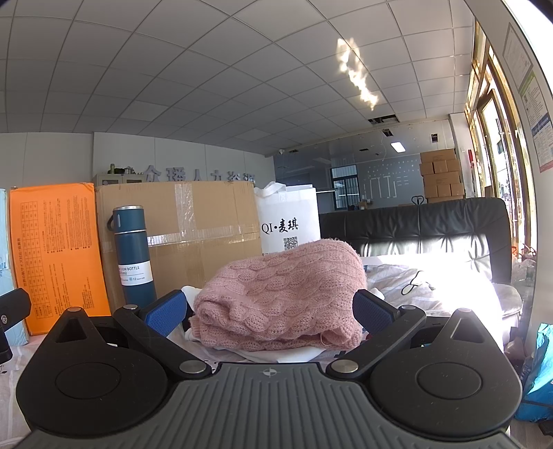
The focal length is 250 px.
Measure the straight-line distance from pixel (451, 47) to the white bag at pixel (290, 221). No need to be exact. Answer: 308 cm
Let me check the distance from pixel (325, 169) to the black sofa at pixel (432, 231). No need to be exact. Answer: 512 cm
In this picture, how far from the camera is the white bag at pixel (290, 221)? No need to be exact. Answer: 81 cm
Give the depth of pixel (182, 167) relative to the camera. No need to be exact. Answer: 462 cm
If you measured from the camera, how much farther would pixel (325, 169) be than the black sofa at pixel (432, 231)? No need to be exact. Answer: 487 cm
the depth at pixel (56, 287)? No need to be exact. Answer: 37 cm
